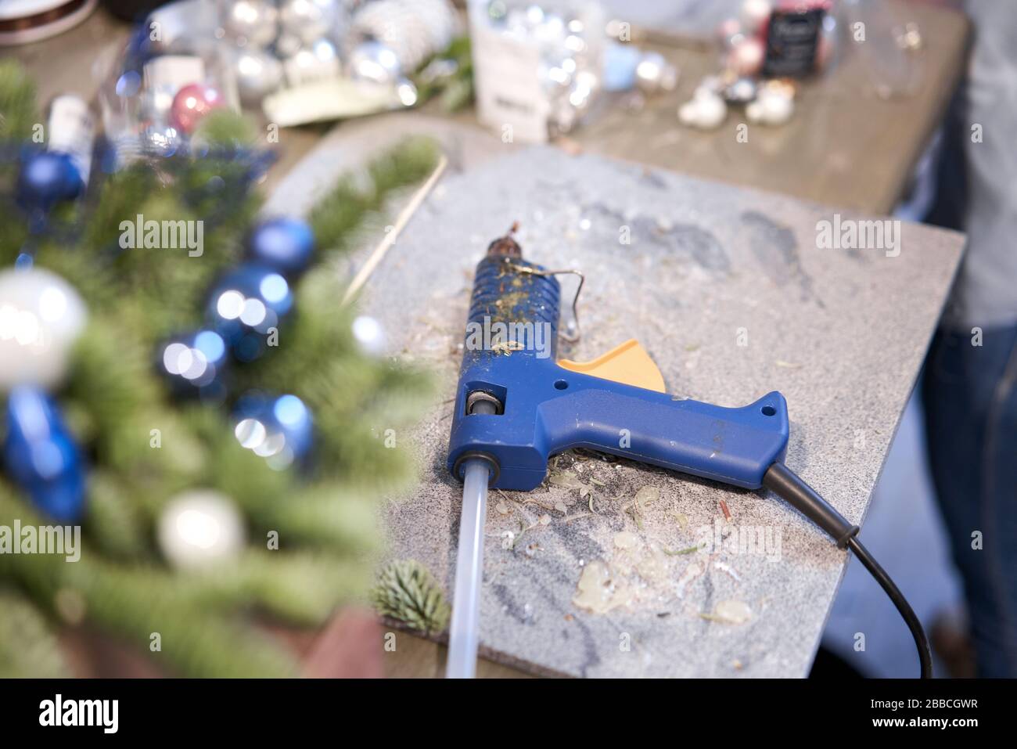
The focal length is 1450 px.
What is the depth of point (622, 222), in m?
0.935
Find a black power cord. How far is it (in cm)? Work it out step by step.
Position in the image: (846, 541)
Edges: (775, 463), (932, 675)
Span in the image = √((932 − 775)² + (675 − 463)²) = 264 px
Physical span ≈ 13.5 cm
Depth = focal length × physical span / span in the image = 1450 × 13.5 / 264 = 74.1 cm
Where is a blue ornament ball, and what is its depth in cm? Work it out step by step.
Position in the image: (249, 308)
Edges: (233, 354), (264, 266)
Span in the image = √((264 − 233)² + (354 − 266)²) = 93 px
Physical span ≈ 3.8 cm
Depth = focal length × physical span / span in the image = 1450 × 3.8 / 93 = 59.2 cm
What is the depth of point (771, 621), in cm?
71.3
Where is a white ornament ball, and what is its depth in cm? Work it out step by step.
Position in the image: (199, 529)
Edges: (158, 538), (242, 522)
Span in the image = √((242 − 158)² + (538 − 522)²) = 86 px
Physical span ≈ 3.2 cm
Depth = focal length × physical span / span in the image = 1450 × 3.2 / 86 = 54.0 cm
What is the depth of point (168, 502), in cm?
54.7
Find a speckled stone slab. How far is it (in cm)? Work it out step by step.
Position in the image: (705, 348)
Edges: (640, 674), (684, 177)
Span in the image = √((684 − 640)² + (674 − 177)²) = 499 px
Physical span ≈ 28.6 cm
Depth = focal length × physical span / span in the image = 1450 × 28.6 / 499 = 83.1 cm
